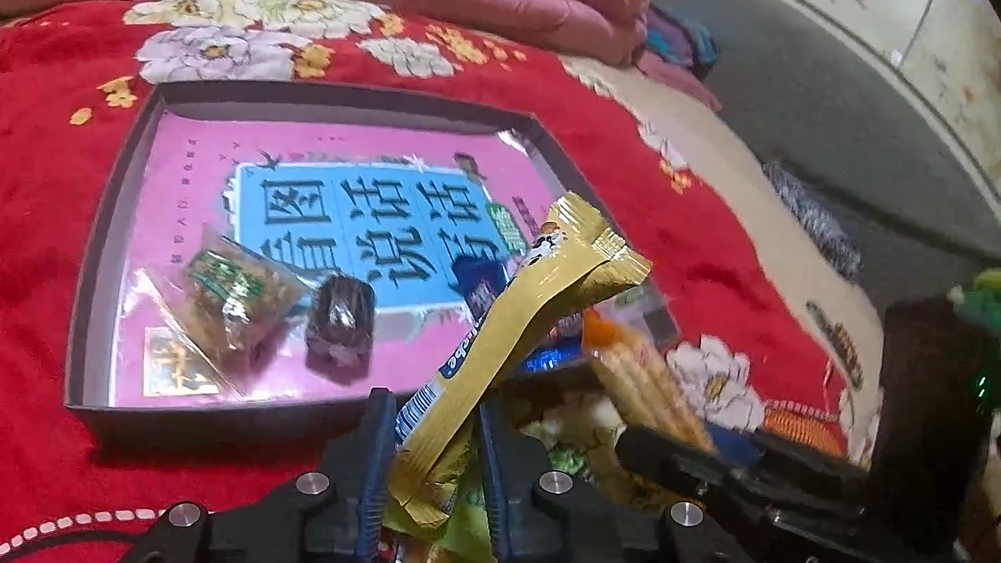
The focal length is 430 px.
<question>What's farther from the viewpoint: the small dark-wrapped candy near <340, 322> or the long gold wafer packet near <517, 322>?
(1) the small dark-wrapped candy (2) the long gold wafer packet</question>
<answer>1</answer>
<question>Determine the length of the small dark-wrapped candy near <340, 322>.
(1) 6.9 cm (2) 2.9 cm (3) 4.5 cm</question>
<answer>3</answer>
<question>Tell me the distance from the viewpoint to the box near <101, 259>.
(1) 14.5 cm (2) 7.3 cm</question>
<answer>1</answer>
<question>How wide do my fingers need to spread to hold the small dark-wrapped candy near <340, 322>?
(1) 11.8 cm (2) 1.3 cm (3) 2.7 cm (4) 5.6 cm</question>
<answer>3</answer>
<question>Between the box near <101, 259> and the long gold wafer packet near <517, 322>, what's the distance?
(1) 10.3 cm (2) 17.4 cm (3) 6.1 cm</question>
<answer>2</answer>
